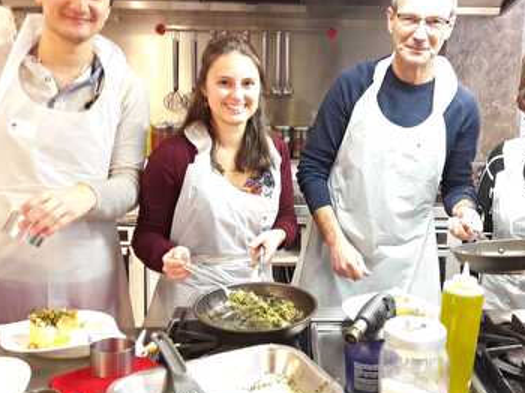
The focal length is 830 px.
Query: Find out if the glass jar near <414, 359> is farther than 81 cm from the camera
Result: Yep
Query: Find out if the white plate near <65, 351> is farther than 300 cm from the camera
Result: Nope
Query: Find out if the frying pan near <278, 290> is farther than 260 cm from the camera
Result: Nope
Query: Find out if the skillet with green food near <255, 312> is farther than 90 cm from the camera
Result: Yep
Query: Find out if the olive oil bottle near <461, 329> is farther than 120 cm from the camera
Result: Yep
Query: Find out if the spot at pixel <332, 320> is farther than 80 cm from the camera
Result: Yep
